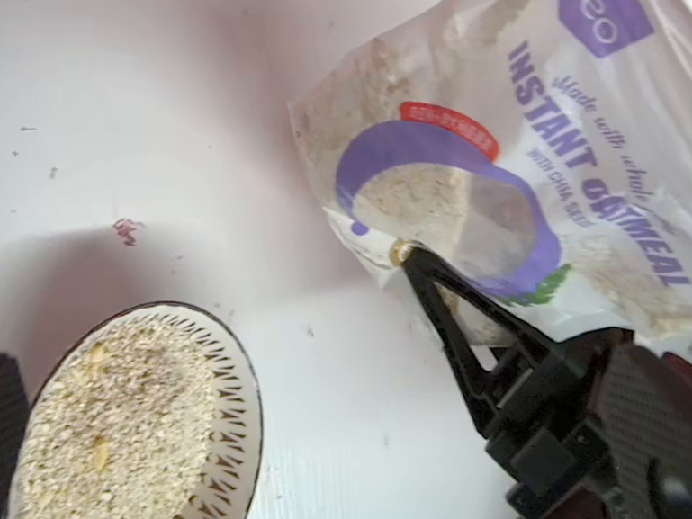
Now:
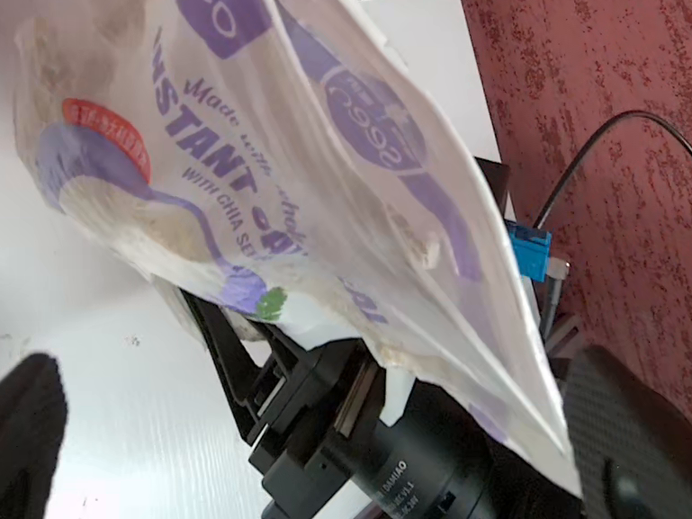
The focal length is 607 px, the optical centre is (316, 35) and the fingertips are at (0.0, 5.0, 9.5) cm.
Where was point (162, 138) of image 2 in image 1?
[513, 125]
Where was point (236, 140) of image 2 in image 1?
[587, 124]
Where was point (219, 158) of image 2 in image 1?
[564, 140]
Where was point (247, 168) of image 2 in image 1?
[589, 147]
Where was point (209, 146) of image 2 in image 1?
[558, 130]
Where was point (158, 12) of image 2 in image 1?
[525, 29]
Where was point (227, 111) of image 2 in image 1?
[585, 101]
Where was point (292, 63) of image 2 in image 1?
[675, 57]
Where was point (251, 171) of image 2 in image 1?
[593, 149]
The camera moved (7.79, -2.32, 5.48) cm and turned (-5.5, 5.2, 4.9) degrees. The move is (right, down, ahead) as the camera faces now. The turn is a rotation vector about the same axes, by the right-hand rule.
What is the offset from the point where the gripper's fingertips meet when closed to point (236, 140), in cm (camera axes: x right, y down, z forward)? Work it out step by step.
Same point in image 1: (587, 124)
Lens distortion: small
Without the rotation = (587, 124) rotated by (5.5, -5.2, -4.9) degrees = (525, 43)
Shift in x = 525 - 236 = 289 px
Pixels from centre = 525 - 316 = 209 px
Depth = (focal length × move right - pixels from centre × move ahead) / shift = (607 × 7.79 - 209 × 5.48) / 289 = (4728.53 - 1145.32) / 289 = 3583.21 / 289 = 12.4 cm
Right of the camera = (x - centre x) × depth / focal length = (236 - 316) × 12.4 / 607 = -1.6 cm
Down from the camera = (y - centre y) × depth / focal length = (140 - 35) × 12.4 / 607 = 2.1 cm
Offset = (right, down, depth) - fingertips = (-1.6, 2.1, 12.4) - (0.0, 5.0, 9.5) = (-1.6, -2.9, 2.9) cm
Between the fingers? no
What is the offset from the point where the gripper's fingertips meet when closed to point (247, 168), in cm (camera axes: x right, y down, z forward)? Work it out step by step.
Same point in image 1: (589, 147)
Lens distortion: small
Without the rotation = (589, 147) rotated by (5.5, -5.2, -4.9) degrees = (528, 65)
Shift in x = 528 - 247 = 281 px
Pixels from centre = 528 - 316 = 212 px
Depth = (focal length × move right - pixels from centre × move ahead) / shift = (607 × 7.79 - 212 × 5.48) / 281 = (4728.53 - 1161.76) / 281 = 3566.77 / 281 = 12.7 cm
Right of the camera ≈ -1.4 cm
Down from the camera ≈ 2.6 cm
Offset = (right, down, depth) - fingertips = (-1.4, 2.6, 12.7) - (0.0, 5.0, 9.5) = (-1.4, -2.4, 3.2) cm
Between the fingers? no
